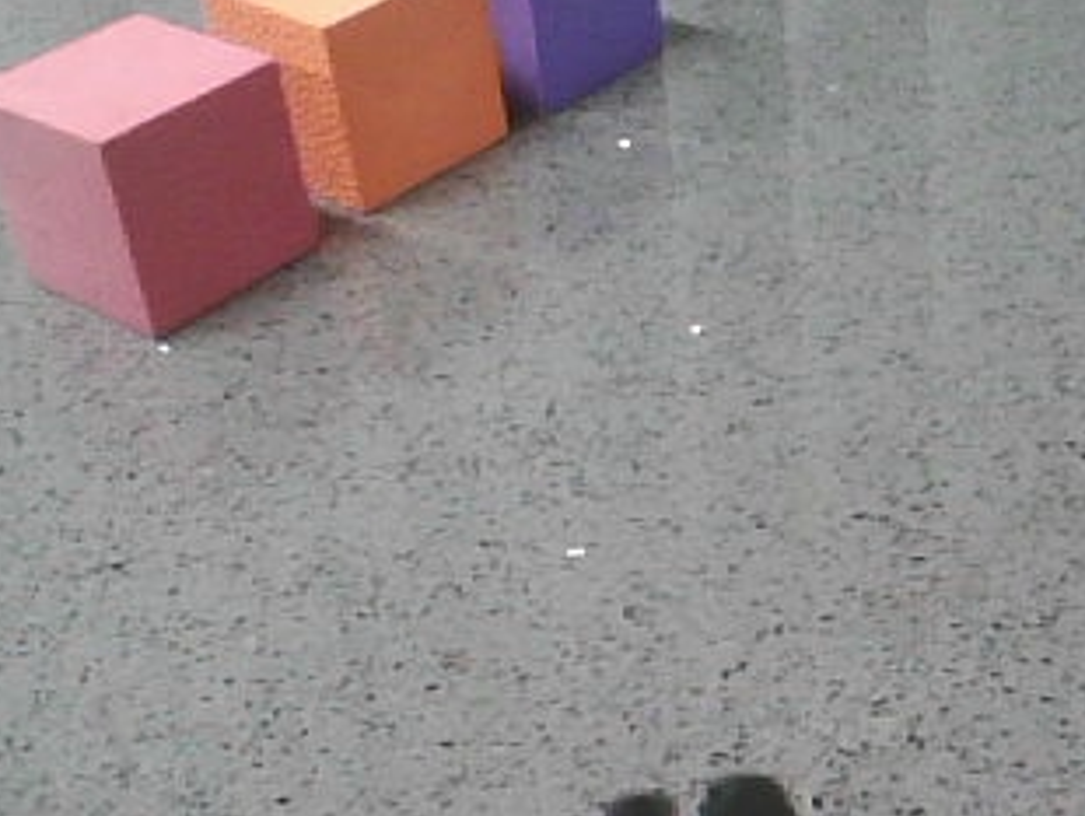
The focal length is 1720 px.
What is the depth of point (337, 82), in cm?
49.1
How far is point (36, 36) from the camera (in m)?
0.639
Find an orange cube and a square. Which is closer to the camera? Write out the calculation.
Orange cube: pixel (369, 15), depth ≈ 49.1 cm
Square: pixel (134, 138), depth ≈ 44.0 cm
Compare the depths: 44.0 < 49.1
Answer: square
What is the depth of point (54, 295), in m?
0.490
